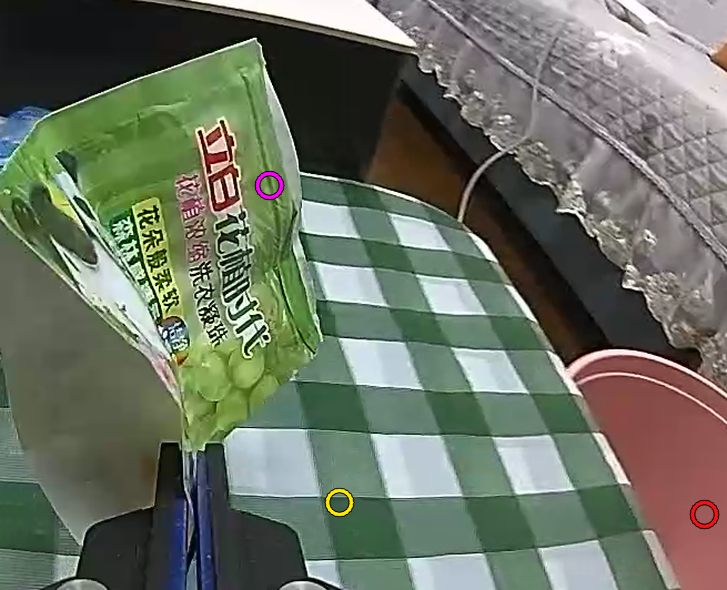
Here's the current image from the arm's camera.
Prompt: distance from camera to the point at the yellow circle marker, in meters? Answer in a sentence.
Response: That's 0.237 m.

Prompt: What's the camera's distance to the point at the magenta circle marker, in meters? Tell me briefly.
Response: Around 0.175 m.

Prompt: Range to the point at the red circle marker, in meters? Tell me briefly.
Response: About 0.478 m.

